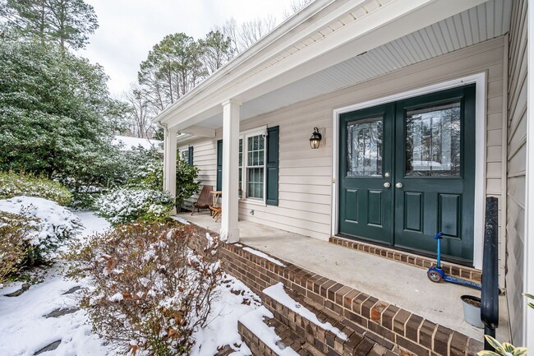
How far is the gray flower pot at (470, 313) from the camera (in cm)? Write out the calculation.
Opposite edges: (471, 295), (474, 327)
Physical size ≈ 22.2 cm
Size in the image = sqrt((474 - 471)^2 + (327 - 295)^2) = 32 px
Focal length ≈ 220 px
Distance from the camera = focal length * physical size / size in the image = 220 * 22.2 / 32 = 152.6 cm
